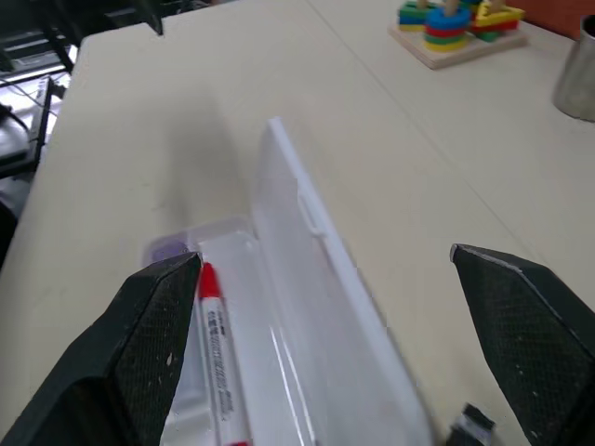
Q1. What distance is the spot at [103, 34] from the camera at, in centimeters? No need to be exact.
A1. 64 centimeters.

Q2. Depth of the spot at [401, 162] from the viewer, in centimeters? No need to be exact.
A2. 33 centimeters.

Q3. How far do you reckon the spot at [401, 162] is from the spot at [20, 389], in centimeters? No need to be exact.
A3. 33 centimeters.

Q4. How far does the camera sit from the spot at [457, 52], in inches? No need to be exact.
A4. 17 inches.

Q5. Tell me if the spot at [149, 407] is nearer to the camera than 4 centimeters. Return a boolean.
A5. False

